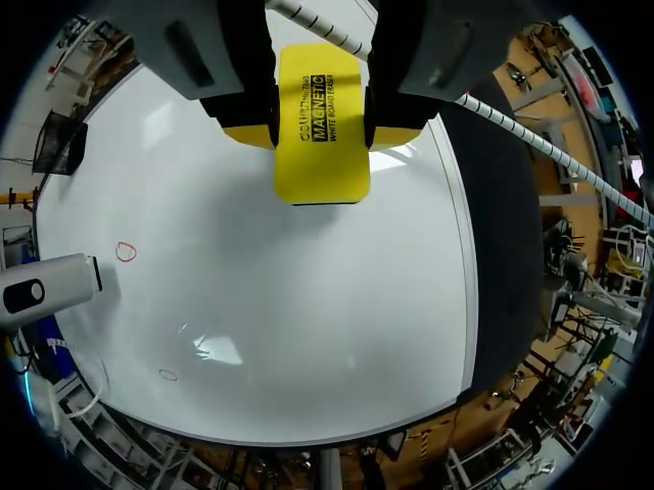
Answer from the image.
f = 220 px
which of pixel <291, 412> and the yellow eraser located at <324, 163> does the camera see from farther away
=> Pixel <291, 412>
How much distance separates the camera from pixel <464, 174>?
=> 165 millimeters
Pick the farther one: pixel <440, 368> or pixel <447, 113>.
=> Pixel <440, 368>
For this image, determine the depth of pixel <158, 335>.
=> 178 millimeters
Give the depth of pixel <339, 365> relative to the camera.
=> 182 millimeters
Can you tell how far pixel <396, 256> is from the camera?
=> 171 millimeters
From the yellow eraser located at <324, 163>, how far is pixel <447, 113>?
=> 165 millimeters
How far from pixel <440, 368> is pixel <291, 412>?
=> 180 millimeters
